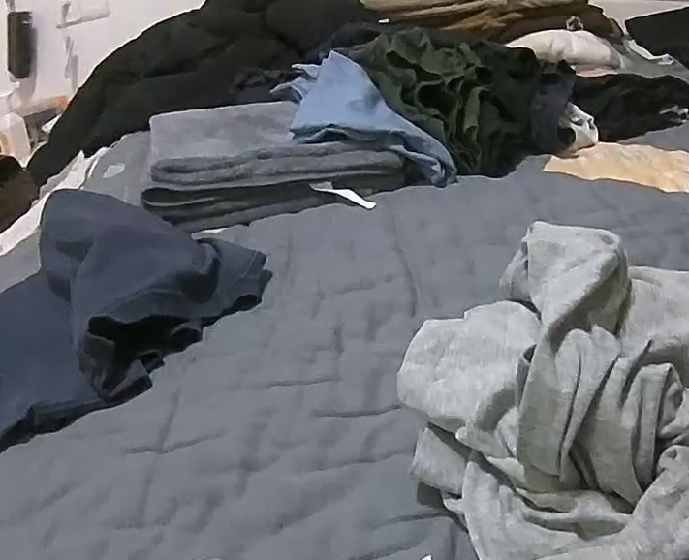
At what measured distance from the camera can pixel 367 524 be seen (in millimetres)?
373

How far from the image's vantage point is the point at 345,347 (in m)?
0.546

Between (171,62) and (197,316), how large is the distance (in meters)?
1.014

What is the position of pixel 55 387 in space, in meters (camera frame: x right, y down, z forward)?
(-0.227, 0.075, 0.529)

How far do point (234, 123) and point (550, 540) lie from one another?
31.87 inches

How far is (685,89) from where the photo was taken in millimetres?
1066

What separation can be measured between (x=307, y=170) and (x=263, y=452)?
1.519 ft

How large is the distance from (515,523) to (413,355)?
11.7 centimetres

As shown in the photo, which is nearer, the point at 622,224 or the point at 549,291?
the point at 549,291

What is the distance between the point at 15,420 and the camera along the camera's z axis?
1.623 ft

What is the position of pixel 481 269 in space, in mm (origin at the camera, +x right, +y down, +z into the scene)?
(120, -10, 634)

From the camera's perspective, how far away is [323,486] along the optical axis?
16.02 inches

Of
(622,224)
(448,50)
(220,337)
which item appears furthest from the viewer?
(448,50)

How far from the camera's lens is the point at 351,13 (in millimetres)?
1380

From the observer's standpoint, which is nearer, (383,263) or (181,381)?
(181,381)

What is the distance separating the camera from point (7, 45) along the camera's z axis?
71.68 inches

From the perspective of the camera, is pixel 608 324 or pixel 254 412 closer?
pixel 608 324

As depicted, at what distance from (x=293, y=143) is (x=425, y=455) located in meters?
0.556

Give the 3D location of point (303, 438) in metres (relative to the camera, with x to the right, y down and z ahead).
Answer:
(-0.027, 0.099, 0.451)

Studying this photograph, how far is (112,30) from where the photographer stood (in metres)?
1.801

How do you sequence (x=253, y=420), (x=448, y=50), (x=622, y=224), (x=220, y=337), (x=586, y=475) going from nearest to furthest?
(x=586, y=475) < (x=253, y=420) < (x=220, y=337) < (x=622, y=224) < (x=448, y=50)

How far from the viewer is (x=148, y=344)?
22.23 inches

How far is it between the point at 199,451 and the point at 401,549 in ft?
0.536
